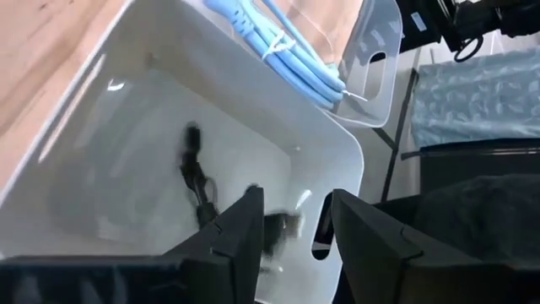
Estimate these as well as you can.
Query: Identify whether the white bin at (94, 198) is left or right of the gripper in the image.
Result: left
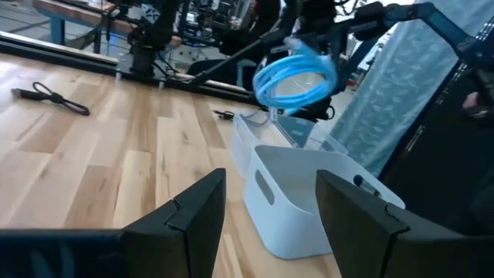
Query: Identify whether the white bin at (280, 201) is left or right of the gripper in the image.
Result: right
